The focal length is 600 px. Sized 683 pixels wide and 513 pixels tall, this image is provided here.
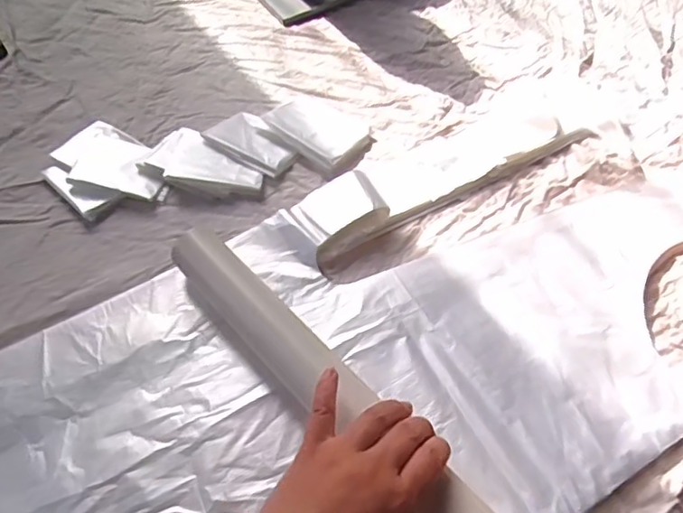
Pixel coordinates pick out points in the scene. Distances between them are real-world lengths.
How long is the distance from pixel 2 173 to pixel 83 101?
0.113m

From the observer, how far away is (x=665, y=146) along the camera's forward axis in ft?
1.829

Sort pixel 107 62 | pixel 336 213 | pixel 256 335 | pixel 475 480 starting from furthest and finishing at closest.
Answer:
pixel 107 62 → pixel 336 213 → pixel 256 335 → pixel 475 480

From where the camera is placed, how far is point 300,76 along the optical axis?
0.641 meters

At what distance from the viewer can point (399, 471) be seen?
316mm

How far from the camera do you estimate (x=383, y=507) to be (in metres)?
0.300

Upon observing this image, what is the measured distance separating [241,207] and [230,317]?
13.1 cm

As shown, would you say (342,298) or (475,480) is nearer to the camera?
(475,480)

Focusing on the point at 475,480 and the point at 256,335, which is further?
the point at 256,335

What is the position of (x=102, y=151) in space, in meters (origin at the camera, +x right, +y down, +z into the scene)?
(-0.226, -0.099, 0.563)

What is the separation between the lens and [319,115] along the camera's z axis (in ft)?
1.922

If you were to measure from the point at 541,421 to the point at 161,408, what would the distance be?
263 millimetres

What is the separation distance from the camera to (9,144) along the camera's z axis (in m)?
0.587

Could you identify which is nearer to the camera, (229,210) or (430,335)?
(430,335)

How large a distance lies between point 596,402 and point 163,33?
59.5 cm

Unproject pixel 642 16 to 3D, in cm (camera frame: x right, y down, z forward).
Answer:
(34.1, -27.1, 67.4)

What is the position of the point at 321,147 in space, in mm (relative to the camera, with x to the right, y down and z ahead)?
(-19, -101, 553)

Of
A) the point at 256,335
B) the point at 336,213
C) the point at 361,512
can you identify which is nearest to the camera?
the point at 361,512

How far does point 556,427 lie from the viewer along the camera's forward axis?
1.320 feet

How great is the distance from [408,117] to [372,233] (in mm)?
159

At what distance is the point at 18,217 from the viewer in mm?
531

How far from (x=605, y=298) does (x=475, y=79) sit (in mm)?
284

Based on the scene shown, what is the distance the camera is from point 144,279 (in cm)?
48.3
